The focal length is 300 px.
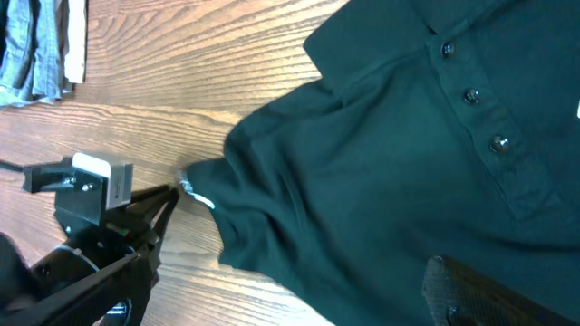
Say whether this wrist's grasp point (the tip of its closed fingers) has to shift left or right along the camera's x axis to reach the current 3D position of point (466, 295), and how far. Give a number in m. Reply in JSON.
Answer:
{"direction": "right", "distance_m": 0.046}

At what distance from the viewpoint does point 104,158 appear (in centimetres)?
23.5

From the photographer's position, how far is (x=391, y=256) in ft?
0.806

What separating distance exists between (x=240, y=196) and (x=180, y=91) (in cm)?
15.3

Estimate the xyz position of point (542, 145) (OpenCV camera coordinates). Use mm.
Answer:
(171, -11, 195)

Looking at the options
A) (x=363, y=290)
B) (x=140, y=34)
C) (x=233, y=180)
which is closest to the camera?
(x=363, y=290)

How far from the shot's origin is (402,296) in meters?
0.242

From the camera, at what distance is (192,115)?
0.346 meters

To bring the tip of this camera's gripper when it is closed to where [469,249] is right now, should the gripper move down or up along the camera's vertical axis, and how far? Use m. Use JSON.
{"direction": "down", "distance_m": 0.031}

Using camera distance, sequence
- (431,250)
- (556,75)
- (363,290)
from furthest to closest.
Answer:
(363,290), (431,250), (556,75)

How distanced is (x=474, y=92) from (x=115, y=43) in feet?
1.451

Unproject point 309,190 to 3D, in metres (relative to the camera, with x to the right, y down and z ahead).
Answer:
(0.021, 0.027, 0.279)

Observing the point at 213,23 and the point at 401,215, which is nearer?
the point at 401,215

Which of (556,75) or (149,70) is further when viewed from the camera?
(149,70)

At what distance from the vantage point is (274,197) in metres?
0.296

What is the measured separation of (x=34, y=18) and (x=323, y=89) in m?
0.448

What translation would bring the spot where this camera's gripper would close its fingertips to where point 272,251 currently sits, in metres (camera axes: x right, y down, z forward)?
(-0.015, 0.056, 0.203)

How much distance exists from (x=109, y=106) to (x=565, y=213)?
20.17 inches

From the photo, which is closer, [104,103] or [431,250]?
[431,250]

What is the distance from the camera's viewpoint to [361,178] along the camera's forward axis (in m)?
0.255

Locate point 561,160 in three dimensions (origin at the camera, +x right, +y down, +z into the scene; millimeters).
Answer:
(180, -1, 191)

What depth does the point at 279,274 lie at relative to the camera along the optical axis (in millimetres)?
295

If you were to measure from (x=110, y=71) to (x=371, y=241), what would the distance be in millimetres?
417

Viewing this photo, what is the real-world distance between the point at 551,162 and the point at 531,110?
3.7 centimetres

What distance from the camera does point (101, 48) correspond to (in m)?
0.427

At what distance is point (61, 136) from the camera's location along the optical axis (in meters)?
0.495

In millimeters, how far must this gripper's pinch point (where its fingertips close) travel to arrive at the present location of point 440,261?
47
